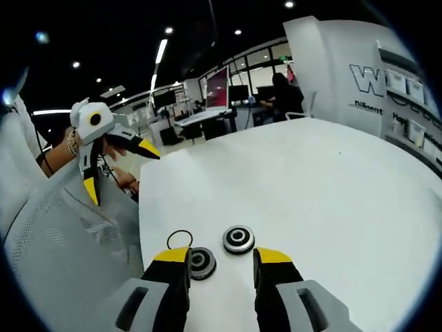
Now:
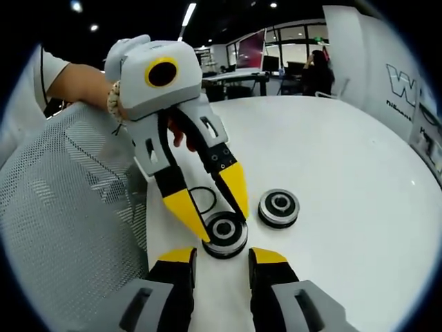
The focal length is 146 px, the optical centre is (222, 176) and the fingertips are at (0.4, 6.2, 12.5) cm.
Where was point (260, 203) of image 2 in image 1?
[223, 238]
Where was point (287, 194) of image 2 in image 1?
[243, 228]
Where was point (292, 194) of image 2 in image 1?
[248, 228]
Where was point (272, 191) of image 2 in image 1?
[232, 227]
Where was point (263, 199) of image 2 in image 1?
[225, 235]
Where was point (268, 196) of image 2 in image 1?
[228, 232]
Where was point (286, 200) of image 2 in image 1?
[242, 233]
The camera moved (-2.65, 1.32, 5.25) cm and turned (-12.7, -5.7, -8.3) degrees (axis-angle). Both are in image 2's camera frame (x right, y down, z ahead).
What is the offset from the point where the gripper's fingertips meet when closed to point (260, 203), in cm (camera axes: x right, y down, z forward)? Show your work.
Match in image 1: (223, 238)
Lens distortion: too large to triangulate
Estimated depth ≈ 13.7 cm
Right of the camera = (x − centre x) × depth ÷ focal length = (260 − 222) × 13.7 ÷ 146 = 3.6 cm
Down from the camera = (y − centre y) × depth ÷ focal length = (203 − 176) × 13.7 ÷ 146 = 2.5 cm
From the fingertips = (right, down, depth) − fingertips = (3.6, 2.5, 13.7) − (0.4, 6.2, 12.5) = (3.2, -3.7, 1.2) cm
Between the fingers? no
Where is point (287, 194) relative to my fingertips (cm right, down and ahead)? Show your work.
Match in image 1: (243, 228)
Lens distortion: too large to triangulate
Estimated depth ≈ 14.0 cm
Right of the camera ≈ 6.7 cm
Down from the camera ≈ 1.9 cm
From the fingertips = (right, down, depth) − fingertips = (6.7, 1.9, 14.0) − (0.4, 6.2, 12.5) = (6.3, -4.3, 1.5) cm
Between the fingers? no
